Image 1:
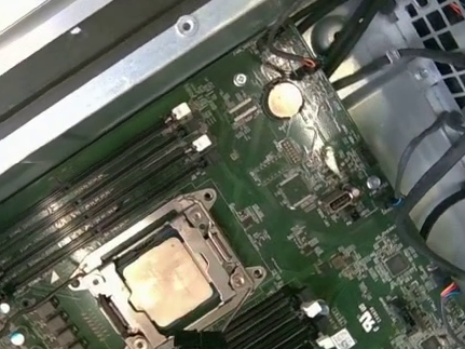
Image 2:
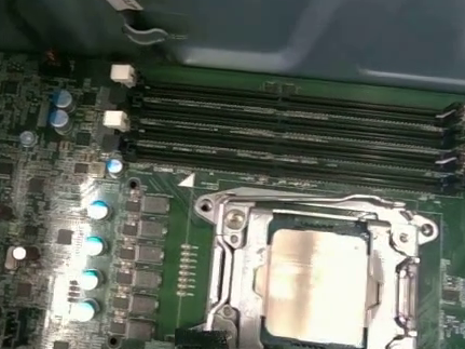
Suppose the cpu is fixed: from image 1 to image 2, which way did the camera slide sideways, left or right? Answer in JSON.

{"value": "left"}

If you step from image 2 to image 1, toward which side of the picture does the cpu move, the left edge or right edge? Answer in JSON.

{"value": "left edge"}

